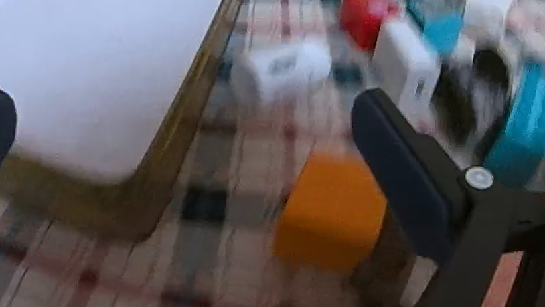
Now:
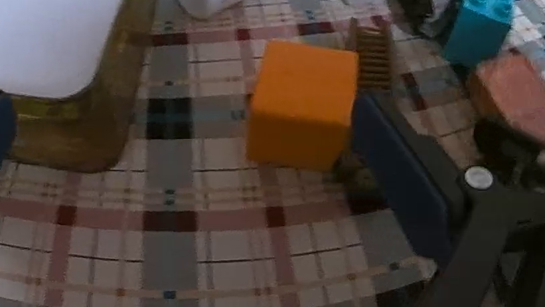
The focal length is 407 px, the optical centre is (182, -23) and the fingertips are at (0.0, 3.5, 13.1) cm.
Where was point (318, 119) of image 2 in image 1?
[344, 237]
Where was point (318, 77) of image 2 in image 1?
[352, 192]
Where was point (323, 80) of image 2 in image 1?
[357, 195]
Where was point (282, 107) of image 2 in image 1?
[312, 219]
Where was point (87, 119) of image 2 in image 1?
[126, 201]
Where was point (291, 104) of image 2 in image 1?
[321, 218]
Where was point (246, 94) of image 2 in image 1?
[282, 196]
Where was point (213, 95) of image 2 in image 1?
[250, 191]
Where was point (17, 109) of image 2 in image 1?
[64, 182]
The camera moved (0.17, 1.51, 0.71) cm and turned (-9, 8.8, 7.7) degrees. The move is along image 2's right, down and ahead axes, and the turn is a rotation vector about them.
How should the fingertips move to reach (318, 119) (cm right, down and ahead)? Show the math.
Match in image 1: (344, 237)
Lens distortion: too large to triangulate
Depth ≈ 13.4 cm
Right of the camera ≈ 4.9 cm
Down from the camera ≈ 5.1 cm
Offset = (right, down, depth) - fingertips = (4.9, 5.1, 13.4) - (0.0, 3.5, 13.1) = (4.9, 1.6, 0.3) cm
Would the fingertips close on that exact spot? maybe
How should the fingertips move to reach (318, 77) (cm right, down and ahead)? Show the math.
Match in image 1: (352, 192)
Lens distortion: too large to triangulate
Depth ≈ 14.9 cm
Right of the camera ≈ 5.3 cm
Down from the camera ≈ 3.9 cm
Offset = (right, down, depth) - fingertips = (5.3, 3.9, 14.9) - (0.0, 3.5, 13.1) = (5.3, 0.4, 1.8) cm
Would the fingertips close on that exact spot? no
